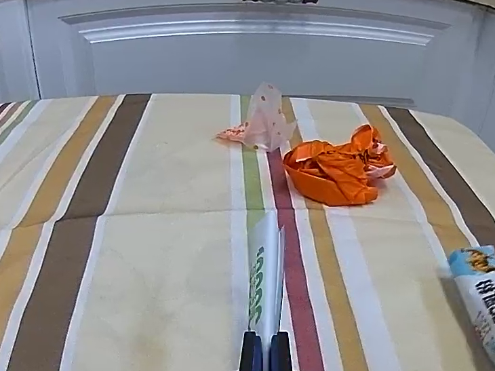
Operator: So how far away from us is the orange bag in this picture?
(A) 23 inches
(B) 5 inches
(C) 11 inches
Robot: (C) 11 inches
